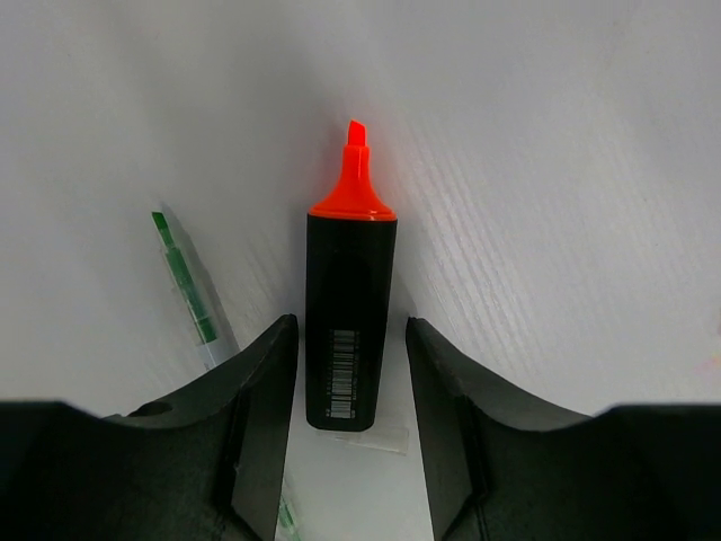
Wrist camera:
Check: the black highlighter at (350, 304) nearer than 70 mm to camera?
no
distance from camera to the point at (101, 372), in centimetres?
It's about 15.5 cm away.
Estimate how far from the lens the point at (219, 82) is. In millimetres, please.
Approximately 134 mm.
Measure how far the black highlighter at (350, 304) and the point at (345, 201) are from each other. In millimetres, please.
I get 31 mm.
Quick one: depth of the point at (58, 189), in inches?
5.6 in or so.
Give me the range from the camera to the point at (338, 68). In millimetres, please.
Estimated at 133 mm.
